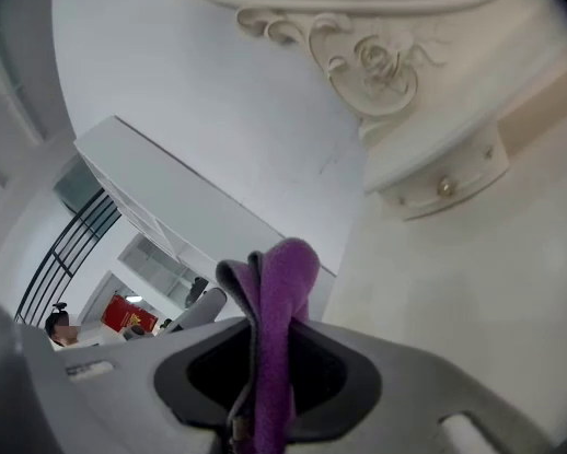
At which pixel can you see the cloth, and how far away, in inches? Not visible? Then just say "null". <277, 314>, 3.5 inches
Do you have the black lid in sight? no
